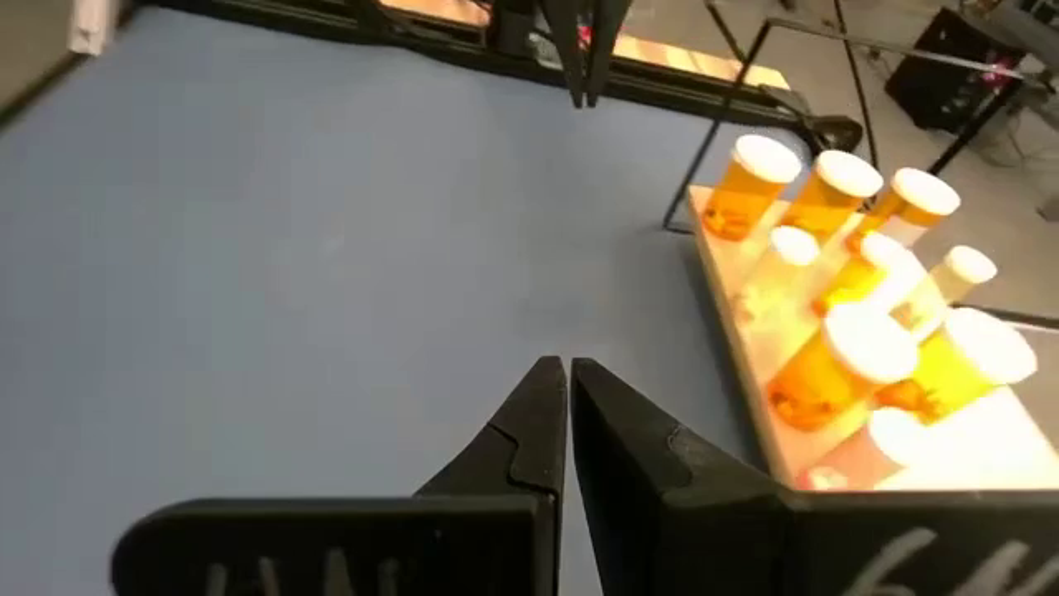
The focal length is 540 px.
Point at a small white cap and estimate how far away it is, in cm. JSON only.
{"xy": [848, 173], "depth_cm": 37.3}
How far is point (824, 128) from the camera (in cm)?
62.6
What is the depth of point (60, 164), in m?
0.370
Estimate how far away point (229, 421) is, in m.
0.278
